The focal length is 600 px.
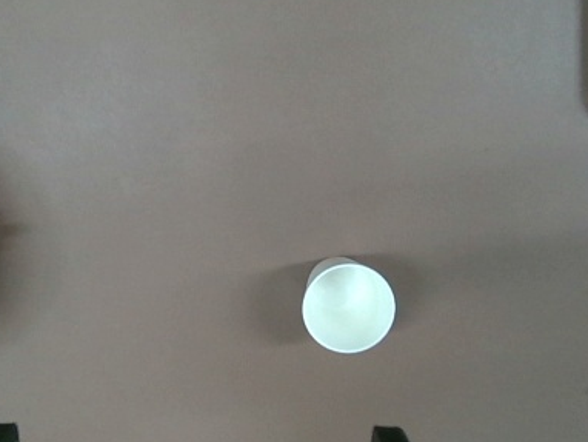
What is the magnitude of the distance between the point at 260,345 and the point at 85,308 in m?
0.180

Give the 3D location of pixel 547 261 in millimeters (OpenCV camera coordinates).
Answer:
(239, 38, 593)

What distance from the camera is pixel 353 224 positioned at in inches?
22.85

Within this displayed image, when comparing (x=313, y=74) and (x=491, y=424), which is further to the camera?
(x=491, y=424)

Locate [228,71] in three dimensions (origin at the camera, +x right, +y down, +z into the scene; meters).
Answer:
(-0.062, -0.139, 0.556)

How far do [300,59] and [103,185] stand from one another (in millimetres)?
222

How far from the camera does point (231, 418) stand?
60.3 centimetres

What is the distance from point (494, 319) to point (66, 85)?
47.0 cm

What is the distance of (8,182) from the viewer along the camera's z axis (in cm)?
56.1

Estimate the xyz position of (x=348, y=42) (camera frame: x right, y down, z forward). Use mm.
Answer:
(49, -163, 557)

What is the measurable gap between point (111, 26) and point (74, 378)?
13.80 inches

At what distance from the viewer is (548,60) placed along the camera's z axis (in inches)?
22.32

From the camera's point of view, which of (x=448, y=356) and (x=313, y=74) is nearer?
(x=313, y=74)

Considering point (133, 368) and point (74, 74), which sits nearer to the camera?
point (74, 74)

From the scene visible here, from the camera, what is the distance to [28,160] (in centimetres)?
55.9

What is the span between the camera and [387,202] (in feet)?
1.899

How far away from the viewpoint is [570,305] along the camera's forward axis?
0.600 m

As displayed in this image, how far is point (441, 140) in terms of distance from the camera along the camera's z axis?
0.573 m

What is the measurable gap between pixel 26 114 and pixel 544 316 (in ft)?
1.760

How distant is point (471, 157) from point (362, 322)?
0.633 ft

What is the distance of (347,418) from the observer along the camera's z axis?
60.7 cm
